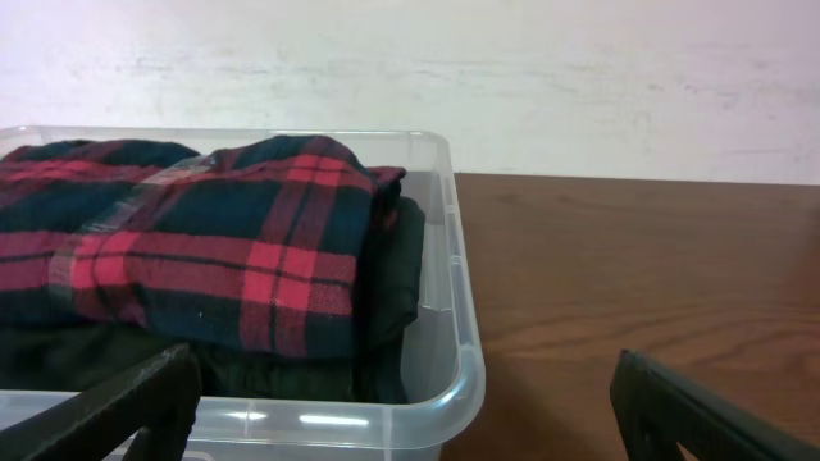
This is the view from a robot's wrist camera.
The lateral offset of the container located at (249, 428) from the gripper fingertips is 0.049 meters left.
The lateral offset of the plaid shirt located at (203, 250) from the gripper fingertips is 0.090 meters left.
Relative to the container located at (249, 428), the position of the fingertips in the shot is higher.
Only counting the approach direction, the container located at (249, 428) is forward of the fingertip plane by 0.019 meters.
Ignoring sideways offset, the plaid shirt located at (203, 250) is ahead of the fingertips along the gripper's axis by 0.090 meters.
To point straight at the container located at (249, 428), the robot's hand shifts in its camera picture down.
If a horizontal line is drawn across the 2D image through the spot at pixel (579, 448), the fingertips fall above it.
